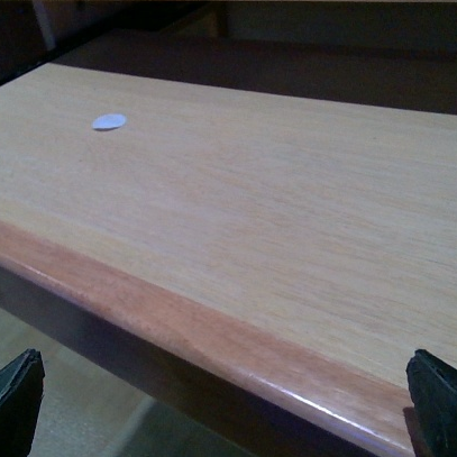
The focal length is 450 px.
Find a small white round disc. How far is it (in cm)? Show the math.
Position in the image: (109, 120)
Opposite edges: (92, 122), (125, 122)
Apparent size = 125 - 92 = 33 px
Physical size ~ 2.5 cm
Distance from the camera = focal length * physical size / apparent size = 450 * 2.5 / 33 = 34.1 cm
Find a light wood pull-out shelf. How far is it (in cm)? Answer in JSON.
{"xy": [164, 318], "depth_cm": 15.1}
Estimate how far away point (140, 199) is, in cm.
24.1
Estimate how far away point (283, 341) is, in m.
0.137
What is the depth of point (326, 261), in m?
0.186
